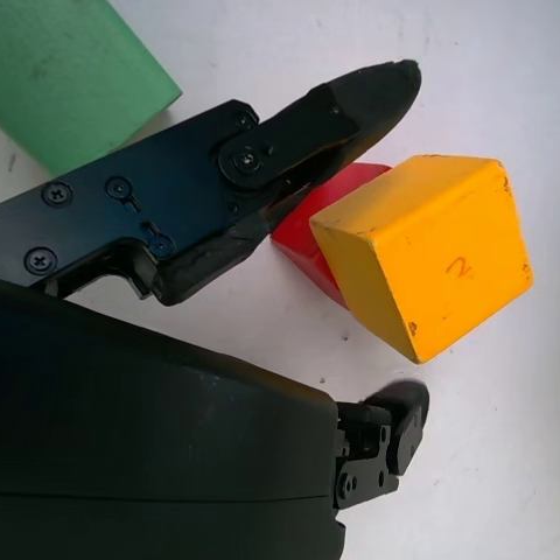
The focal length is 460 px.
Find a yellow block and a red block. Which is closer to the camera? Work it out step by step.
Yellow block: pixel (422, 245), depth ~ 12.8 cm
Red block: pixel (293, 238), depth ~ 19.5 cm
Compare the depths: 12.8 < 19.5
Closer: yellow block
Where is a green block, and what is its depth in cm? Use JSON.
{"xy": [60, 70], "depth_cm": 12.9}
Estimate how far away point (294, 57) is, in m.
0.20
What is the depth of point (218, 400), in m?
0.07
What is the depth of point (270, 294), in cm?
22.5
